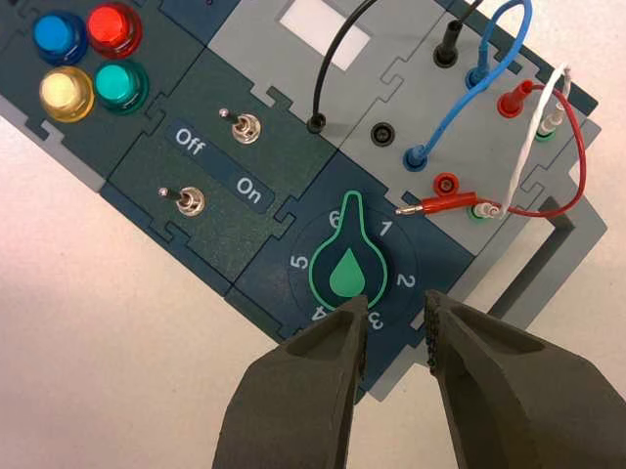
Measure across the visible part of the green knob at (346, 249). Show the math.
Actual span ≈ 3.3 cm
Endpoints: (315, 251), (378, 248)
Span in the image = √((378 - 315)² + (251 - 248)²) = 63 px
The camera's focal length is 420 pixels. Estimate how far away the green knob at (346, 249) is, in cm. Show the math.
Distance from the camera = focal length · actual span / span in the image = 420 · 3.3 / 63 = 22.0 cm
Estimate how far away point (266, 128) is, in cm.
23.9
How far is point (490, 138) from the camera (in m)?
0.232
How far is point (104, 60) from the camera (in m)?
0.243
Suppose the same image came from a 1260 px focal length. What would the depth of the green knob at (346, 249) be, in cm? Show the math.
Distance from the camera = focal length · actual span / span in the image = 1260 · 3.3 / 63 = 66.0 cm
